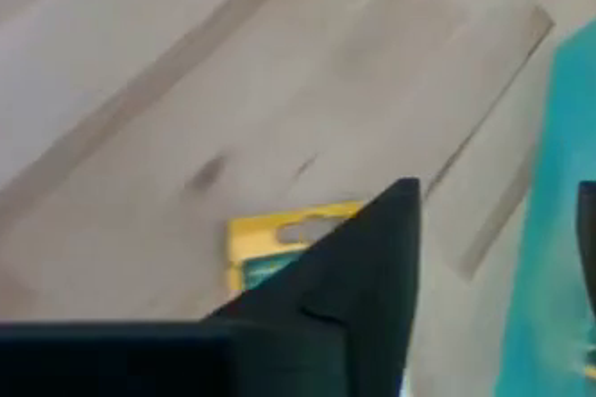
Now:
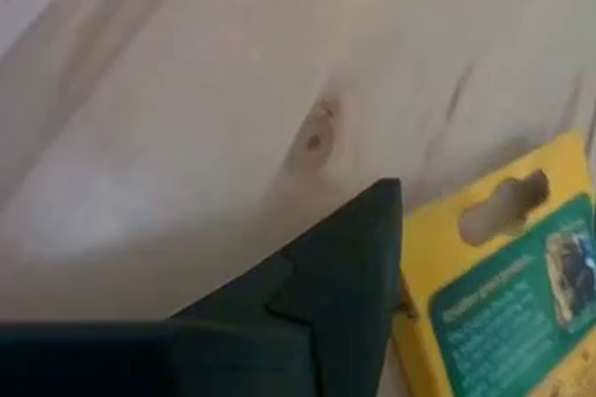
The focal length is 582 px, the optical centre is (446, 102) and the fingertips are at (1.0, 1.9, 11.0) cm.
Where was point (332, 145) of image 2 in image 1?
[212, 184]
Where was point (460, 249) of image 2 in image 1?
[271, 243]
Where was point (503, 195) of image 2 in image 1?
[313, 224]
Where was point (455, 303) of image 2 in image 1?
[261, 266]
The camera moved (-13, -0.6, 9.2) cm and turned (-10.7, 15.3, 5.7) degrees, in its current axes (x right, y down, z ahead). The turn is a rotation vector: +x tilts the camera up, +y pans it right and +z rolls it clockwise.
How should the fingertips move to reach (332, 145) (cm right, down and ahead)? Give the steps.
In image 1: (212, 184)
Lens distortion: small
With the camera's turn undone = (212, 184) rotated by (10.7, -15.3, -5.7) degrees = (15, 113)
Disparity in x = 15 - 332 = -317 px
Pixels from centre = 15 - 446 = -431 px
Depth = (focal length × move right - pixels from centre × move ahead) / disparity = (582 × (-13) - (-431) × 9.2) / (-317) = (-7566 - (-3965.2)) / (-317) = -3600.8 / (-317) = 11.4 cm
Right of the camera = (x - centre x) × depth / focal length = (332 - 446) × 11.4 / 582 = -2.2 cm
Down from the camera = (y - centre y) × depth / focal length = (145 - 102) × 11.4 / 582 = 0.8 cm
From the fingertips = (right, down, depth) - fingertips = (-2.2, 0.8, 11.4) - (1.0, 1.9, 11.0) = (-3.2, -1.1, 0.4) cm
Between the fingers? maybe
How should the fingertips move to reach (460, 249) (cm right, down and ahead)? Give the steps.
In image 1: (271, 243)
Lens distortion: small
With the camera's turn undone = (271, 243) rotated by (10.7, -15.3, -5.7) degrees = (103, 168)
Disparity in x = 103 - 460 = -357 px
Pixels from centre = 103 - 446 = -343 px
Depth = (focal length × move right - pixels from centre × move ahead) / disparity = (582 × (-13) - (-343) × 9.2) / (-357) = (-7566 - (-3155.6)) / (-357) = -4410.4 / (-357) = 12.4 cm
Right of the camera = (x - centre x) × depth / focal length = (460 - 446) × 12.4 / 582 = 0.3 cm
Down from the camera = (y - centre y) × depth / focal length = (249 - 102) × 12.4 / 582 = 3.1 cm
From the fingertips = (right, down, depth) - fingertips = (0.3, 3.1, 12.4) - (1.0, 1.9, 11.0) = (-0.7, 1.2, 1.4) cm
Between the fingers? maybe
